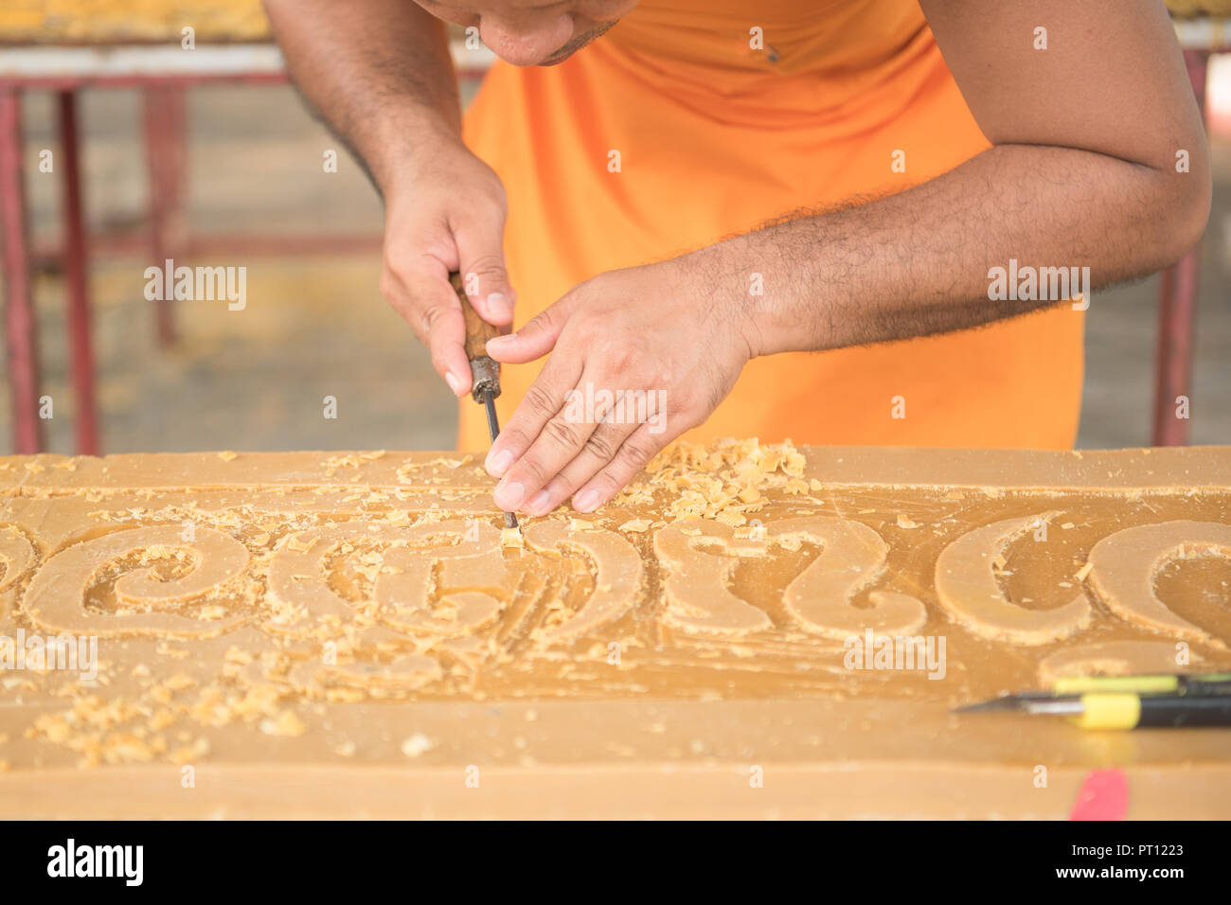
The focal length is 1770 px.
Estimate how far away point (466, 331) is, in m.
1.178
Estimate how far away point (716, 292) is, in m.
1.125
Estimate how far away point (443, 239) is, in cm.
123.4
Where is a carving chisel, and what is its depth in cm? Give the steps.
Location: (481, 367)
Edges: (459, 274), (513, 527)
Size in pixels = √((513 − 459)² + (527 − 274)²) = 259 px
Actual size ≈ 17.0 cm
Depth = focal length × actual size ÷ size in pixels = 1770 × 17.0 ÷ 259 = 116.2 cm
